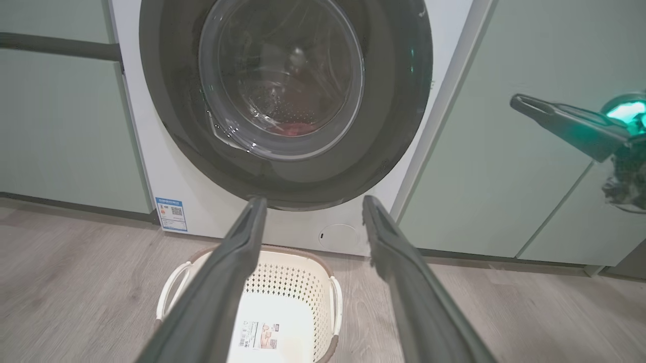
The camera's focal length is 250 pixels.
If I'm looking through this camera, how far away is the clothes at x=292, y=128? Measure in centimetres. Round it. 54 centimetres
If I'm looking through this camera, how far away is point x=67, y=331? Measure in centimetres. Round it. 47 centimetres
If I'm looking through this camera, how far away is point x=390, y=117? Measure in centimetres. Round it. 42 centimetres
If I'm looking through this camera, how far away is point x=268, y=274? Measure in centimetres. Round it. 57 centimetres
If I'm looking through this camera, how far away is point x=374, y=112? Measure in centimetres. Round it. 43 centimetres
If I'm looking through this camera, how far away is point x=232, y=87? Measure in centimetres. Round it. 50 centimetres
